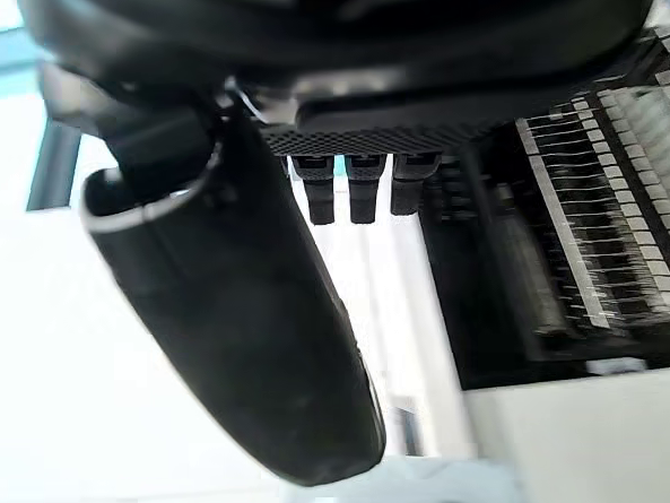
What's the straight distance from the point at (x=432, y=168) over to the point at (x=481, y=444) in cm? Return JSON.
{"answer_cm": 36.2}
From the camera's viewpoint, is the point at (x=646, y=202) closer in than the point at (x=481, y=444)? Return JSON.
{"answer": false}
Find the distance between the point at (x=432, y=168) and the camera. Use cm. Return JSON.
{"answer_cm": 13.3}
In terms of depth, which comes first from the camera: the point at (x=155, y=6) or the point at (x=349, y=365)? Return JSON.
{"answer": "point at (x=155, y=6)"}
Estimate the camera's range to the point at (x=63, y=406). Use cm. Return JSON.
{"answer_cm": 57.1}
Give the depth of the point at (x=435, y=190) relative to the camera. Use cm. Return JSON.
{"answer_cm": 50.3}
